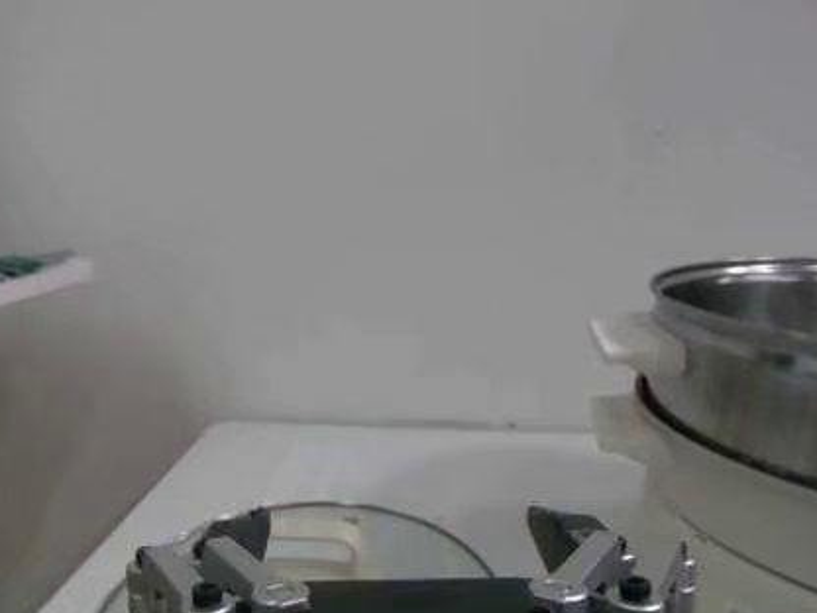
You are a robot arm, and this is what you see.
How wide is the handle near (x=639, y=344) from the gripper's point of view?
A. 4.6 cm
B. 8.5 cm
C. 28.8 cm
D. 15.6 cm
A
